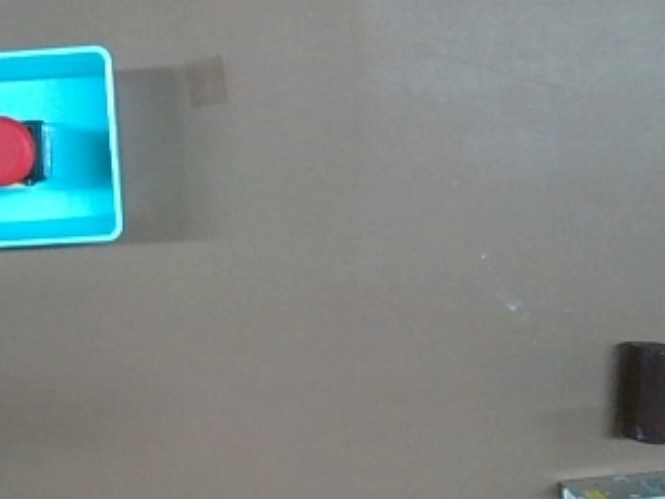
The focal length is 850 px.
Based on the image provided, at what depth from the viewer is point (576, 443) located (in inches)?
23.31

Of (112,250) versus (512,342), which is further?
(512,342)

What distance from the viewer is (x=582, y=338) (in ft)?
1.916

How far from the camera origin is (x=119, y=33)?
1.696ft

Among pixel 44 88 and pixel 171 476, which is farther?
pixel 171 476

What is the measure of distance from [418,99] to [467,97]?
0.031 meters

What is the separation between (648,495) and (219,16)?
0.406m

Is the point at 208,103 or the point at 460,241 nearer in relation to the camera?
the point at 208,103

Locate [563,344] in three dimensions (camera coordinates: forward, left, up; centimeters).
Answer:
(58.3, -14.8, -6.2)

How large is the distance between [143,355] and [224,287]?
69 mm

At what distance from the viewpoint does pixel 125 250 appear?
533 millimetres

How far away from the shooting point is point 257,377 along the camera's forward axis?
555mm

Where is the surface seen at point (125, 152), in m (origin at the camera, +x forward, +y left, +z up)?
(0.526, 0.132, 0.062)

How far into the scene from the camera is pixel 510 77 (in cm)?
55.6

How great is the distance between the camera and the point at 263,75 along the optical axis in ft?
1.750

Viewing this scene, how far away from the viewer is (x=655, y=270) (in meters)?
0.585

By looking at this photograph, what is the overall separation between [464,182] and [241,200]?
14.3cm

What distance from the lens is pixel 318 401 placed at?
56.3cm

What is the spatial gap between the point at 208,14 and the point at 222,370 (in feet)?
0.750

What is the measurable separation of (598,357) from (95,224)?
1.110 feet

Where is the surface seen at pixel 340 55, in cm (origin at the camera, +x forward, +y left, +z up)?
(53.9, -0.3, 12.2)
